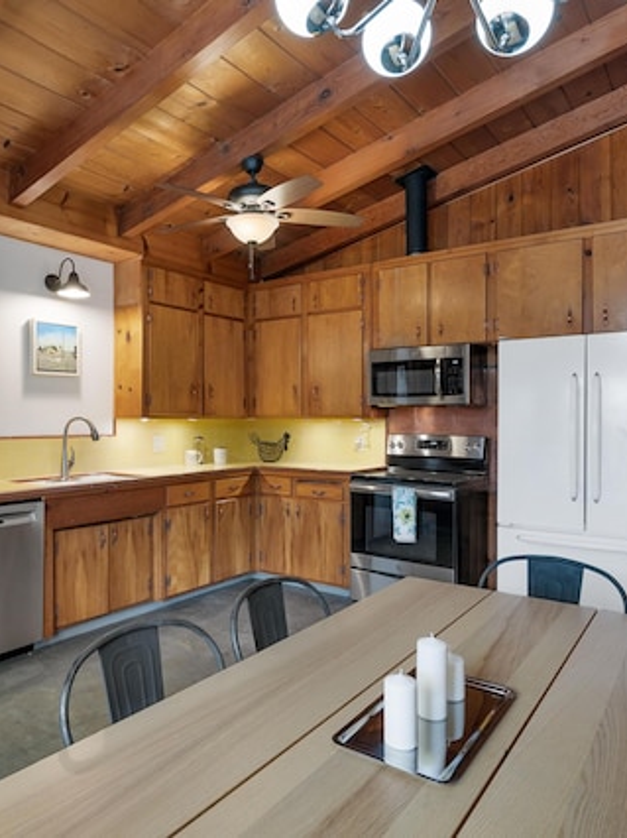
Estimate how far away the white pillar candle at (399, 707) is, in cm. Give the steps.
Endpoints: (399, 671), (400, 751)
Real span ≈ 14.7 cm
Span in the image = sqrt((400 - 399)^2 + (751 - 671)^2) = 80 px
Focal length ≈ 620 px
Depth = focal length * real span / span in the image = 620 * 14.7 / 80 = 113.9 cm
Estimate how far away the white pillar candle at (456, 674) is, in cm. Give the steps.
Endpoints: (456, 653), (455, 703)
Real span ≈ 10.5 cm
Span in the image = sqrt((456 - 455)^2 + (703 - 653)^2) = 50 px
Depth = focal length * real span / span in the image = 620 * 10.5 / 50 = 130.2 cm
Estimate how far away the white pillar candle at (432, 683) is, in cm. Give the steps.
Endpoints: (433, 635), (430, 721)
Real span ≈ 17.4 cm
Span in the image = sqrt((433 - 430)^2 + (721 - 635)^2) = 86 px
Depth = focal length * real span / span in the image = 620 * 17.4 / 86 = 125.4 cm
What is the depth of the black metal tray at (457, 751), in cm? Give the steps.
Endpoints: (333, 739), (515, 694)
Real span ≈ 36.0 cm
Span in the image = sqrt((515 - 333)^2 + (739 - 694)^2) = 187 px
Depth = focal length * real span / span in the image = 620 * 36.0 / 187 = 119.4 cm
